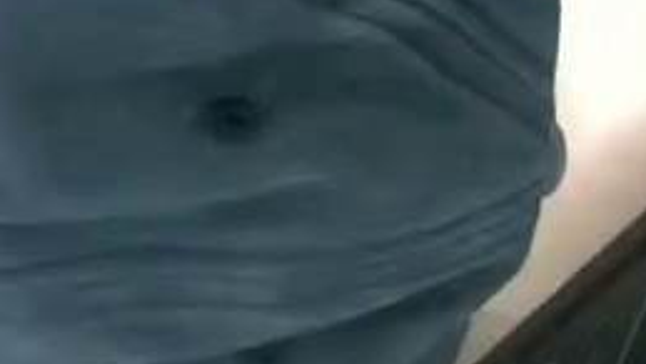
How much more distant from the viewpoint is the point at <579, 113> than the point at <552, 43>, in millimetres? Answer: 34
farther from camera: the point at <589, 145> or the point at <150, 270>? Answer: point at <589, 145>
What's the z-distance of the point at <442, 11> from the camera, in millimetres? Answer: 133
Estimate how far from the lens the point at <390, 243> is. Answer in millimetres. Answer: 141
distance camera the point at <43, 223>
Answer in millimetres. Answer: 136
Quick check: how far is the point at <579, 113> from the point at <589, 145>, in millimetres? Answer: 9
